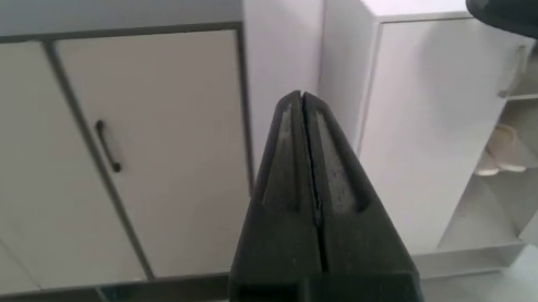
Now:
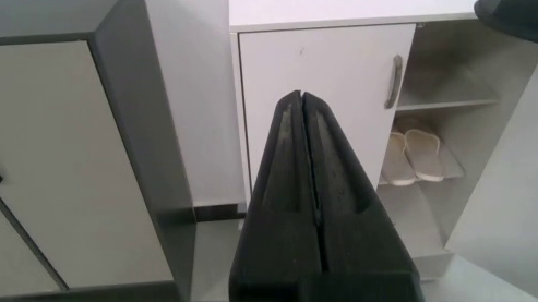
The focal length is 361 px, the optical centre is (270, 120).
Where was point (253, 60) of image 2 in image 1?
[389, 50]
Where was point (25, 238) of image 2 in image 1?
[127, 227]
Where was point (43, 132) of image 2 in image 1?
[172, 121]
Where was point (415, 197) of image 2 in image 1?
[482, 189]
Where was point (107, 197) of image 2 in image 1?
[216, 186]
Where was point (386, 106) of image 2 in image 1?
[501, 95]
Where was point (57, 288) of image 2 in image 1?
[144, 277]
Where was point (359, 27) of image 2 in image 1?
hidden
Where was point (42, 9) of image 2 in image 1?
[175, 0]
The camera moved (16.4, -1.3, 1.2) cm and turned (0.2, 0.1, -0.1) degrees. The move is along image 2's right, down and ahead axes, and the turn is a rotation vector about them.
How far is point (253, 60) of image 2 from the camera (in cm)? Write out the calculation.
Same point in image 1: (389, 50)
Lens distortion: small
Corrected for the turn = (389, 50) rotated by (-0.2, -0.1, 0.1) degrees = (388, 52)
Parallax in x = 388 − 253 = 135 px
Pixels from centre = 388 − 270 = 118 px
Depth = (focal length × move right − pixels from centre × move ahead) / parallax = (361 × 16.4 − 118 × 1.2) / 135 = (5920.4 − 141.6) / 135 = 5778.8 / 135 = 42.8 cm
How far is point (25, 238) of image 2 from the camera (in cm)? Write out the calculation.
Same point in image 1: (127, 227)
Lens distortion: small
Corrected for the turn = (127, 227) rotated by (-0.2, -0.1, 0.1) degrees = (126, 228)
Parallax in x = 126 − 25 = 101 px
Pixels from centre = 126 − 270 = -144 px
Depth = (focal length × move right − pixels from centre × move ahead) / parallax = (361 × 16.4 − (-144) × 1.2) / 101 = (5920.4 − (-172.8)) / 101 = 6093.2 / 101 = 60.3 cm
